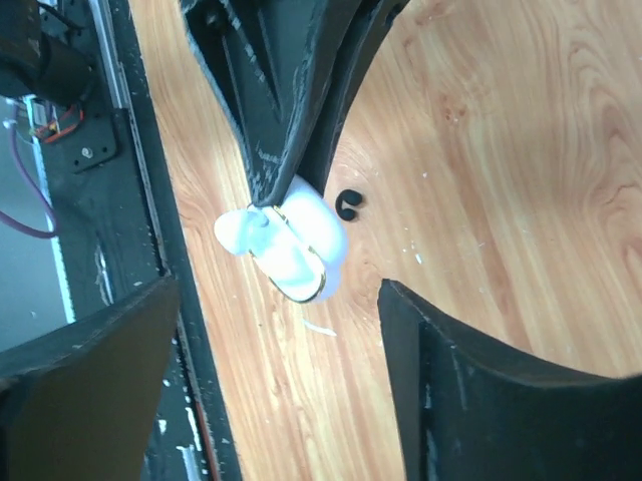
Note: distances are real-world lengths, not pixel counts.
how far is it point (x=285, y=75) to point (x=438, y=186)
About 23.9 centimetres apart.
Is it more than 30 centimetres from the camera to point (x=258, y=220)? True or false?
False.
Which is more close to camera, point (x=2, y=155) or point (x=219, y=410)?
Closer: point (x=219, y=410)
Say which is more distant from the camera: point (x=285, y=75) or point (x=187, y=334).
It would be point (x=187, y=334).
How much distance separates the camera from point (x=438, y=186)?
36.4 centimetres.
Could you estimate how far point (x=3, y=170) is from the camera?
49.3 centimetres.
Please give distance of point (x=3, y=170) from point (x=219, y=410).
Just about 38.8 centimetres.
